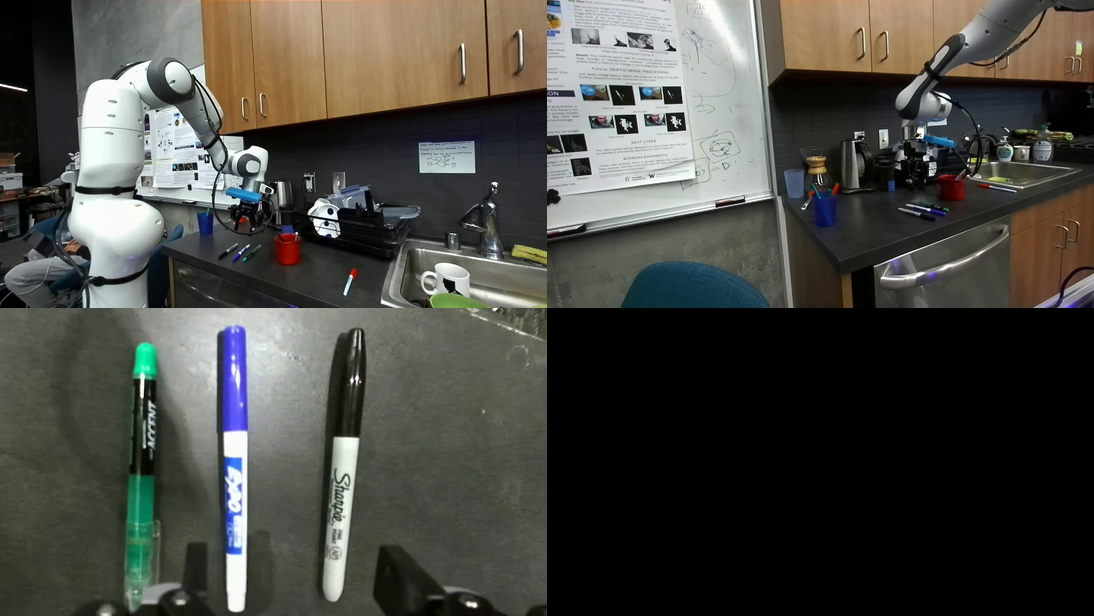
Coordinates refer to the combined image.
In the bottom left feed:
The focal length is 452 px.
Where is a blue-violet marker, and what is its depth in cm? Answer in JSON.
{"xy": [236, 471], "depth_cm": 20.6}
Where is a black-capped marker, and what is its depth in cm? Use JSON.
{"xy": [344, 465], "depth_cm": 22.0}
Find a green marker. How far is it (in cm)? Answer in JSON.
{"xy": [141, 482], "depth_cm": 20.3}
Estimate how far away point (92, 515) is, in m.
0.211
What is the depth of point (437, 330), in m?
0.229
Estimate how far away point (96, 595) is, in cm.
21.9
